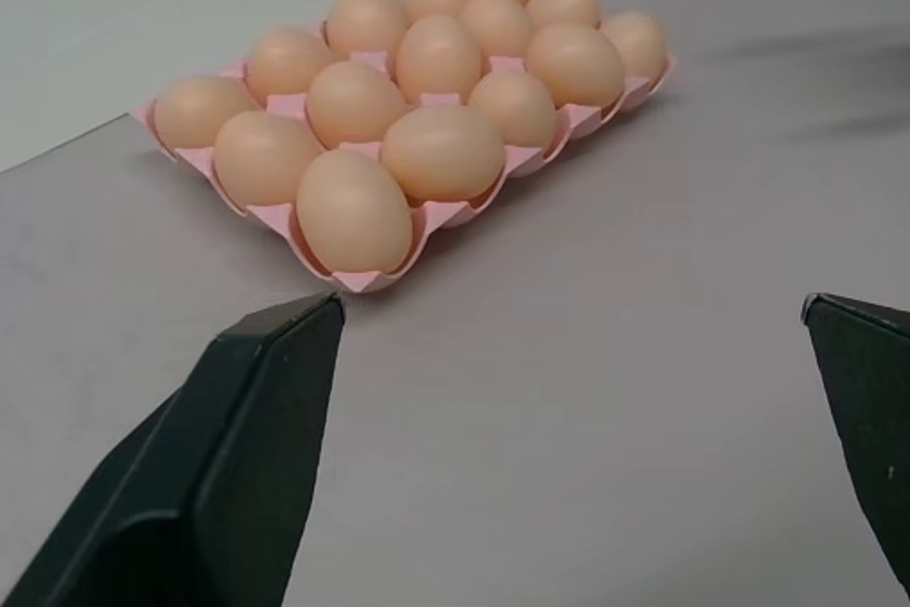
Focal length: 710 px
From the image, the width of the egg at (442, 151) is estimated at 5 cm.
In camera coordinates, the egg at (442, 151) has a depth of 27 cm.
